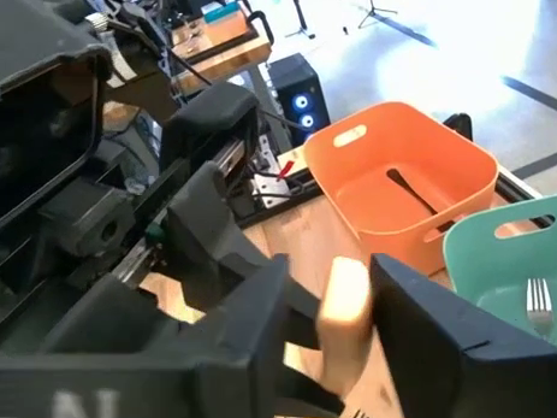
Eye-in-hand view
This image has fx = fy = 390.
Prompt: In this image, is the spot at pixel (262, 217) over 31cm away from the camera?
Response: yes

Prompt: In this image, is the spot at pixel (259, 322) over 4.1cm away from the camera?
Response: yes

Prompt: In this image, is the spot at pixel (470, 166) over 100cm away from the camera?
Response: no

